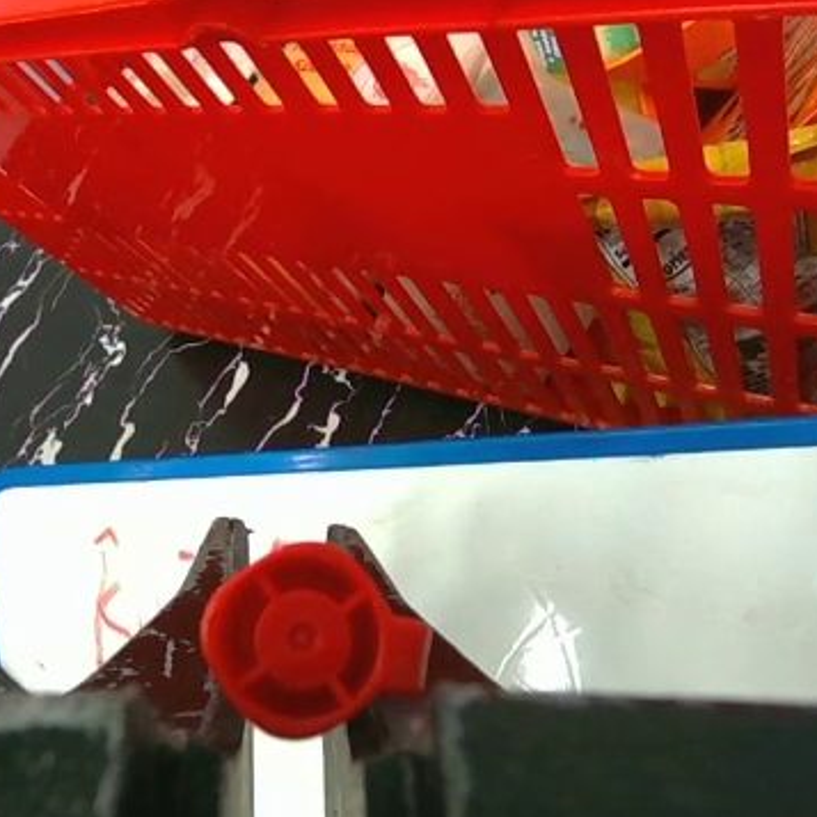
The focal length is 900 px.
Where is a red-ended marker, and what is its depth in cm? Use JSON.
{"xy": [307, 641], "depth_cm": 7.6}
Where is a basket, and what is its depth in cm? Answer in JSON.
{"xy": [170, 168], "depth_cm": 28.8}
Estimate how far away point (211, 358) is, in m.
0.48
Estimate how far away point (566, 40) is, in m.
0.16
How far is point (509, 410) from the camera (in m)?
0.37
